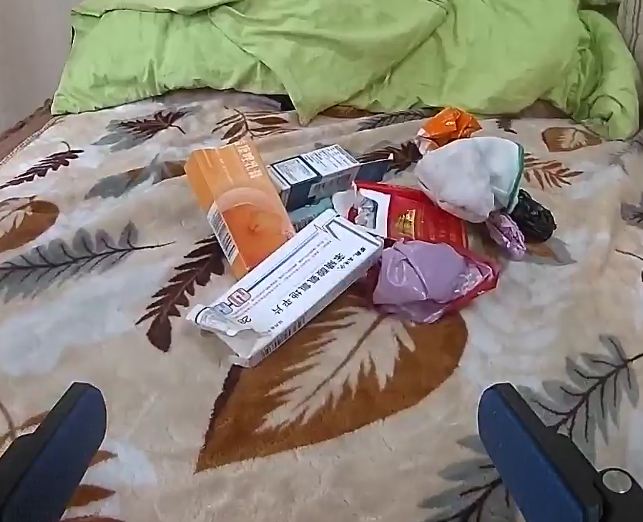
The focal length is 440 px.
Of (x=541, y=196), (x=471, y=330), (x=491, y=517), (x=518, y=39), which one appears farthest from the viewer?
(x=518, y=39)

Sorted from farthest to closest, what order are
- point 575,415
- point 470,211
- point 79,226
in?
1. point 79,226
2. point 470,211
3. point 575,415

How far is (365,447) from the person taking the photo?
0.633ft

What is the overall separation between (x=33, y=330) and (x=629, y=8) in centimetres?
102.3

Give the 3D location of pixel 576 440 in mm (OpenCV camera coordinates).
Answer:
(134, 93, 187)

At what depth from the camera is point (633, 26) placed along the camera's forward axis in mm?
598

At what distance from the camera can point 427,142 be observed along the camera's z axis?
1.559ft

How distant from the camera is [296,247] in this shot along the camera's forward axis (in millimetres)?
279

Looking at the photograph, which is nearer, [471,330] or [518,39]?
[471,330]

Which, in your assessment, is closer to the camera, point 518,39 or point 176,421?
point 176,421

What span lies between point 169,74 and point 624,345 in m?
0.67

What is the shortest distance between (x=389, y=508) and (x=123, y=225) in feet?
0.99

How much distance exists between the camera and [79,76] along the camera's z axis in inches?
25.49

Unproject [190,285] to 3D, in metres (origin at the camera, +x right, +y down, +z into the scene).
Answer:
(-0.091, 0.017, 0.298)

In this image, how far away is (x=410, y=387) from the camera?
22.4 centimetres

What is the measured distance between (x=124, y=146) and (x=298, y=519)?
530 millimetres

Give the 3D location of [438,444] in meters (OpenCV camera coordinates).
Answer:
(0.057, 0.087, 0.193)

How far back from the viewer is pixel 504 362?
9.35 inches

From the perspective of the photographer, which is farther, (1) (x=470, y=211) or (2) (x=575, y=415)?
(1) (x=470, y=211)

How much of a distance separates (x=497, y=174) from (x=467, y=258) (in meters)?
0.10

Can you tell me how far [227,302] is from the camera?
25.6 cm

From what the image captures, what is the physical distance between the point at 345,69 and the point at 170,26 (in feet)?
0.95

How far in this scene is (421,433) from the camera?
19.8 cm
